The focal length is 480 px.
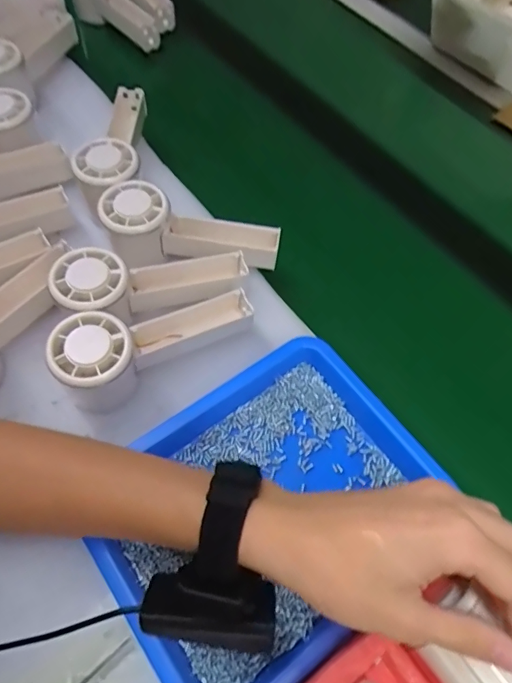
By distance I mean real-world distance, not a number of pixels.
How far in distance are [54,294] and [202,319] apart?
0.11m

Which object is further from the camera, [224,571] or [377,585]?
[224,571]

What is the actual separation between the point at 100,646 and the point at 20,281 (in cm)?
26.2

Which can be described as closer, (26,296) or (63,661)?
(63,661)

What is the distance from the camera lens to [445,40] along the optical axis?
2.018 feet

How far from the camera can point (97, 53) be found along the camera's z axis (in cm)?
66.9

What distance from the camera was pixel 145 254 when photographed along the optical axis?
0.42m

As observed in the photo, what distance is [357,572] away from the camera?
0.734 feet

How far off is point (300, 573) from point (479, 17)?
0.65 metres

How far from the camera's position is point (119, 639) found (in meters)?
0.30

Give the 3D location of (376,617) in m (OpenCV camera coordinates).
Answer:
(0.056, 0.129, 0.222)

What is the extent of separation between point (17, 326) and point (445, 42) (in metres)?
0.62

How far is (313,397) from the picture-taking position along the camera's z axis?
1.233 ft

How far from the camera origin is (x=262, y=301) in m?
0.42

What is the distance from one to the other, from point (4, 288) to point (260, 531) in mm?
269

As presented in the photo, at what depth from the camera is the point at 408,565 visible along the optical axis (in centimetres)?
21.9

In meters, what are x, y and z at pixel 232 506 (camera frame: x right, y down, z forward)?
(-0.012, 0.084, 0.243)

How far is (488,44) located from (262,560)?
64.0 cm

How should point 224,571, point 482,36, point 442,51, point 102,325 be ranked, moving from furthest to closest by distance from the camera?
point 442,51 → point 482,36 → point 102,325 → point 224,571

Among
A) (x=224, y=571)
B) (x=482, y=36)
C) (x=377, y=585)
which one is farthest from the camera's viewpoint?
(x=482, y=36)

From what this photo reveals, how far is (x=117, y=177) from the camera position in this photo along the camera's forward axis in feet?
1.32

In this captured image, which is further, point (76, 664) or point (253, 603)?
point (76, 664)

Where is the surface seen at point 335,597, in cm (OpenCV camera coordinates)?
(3.8, 12.1, 22.5)
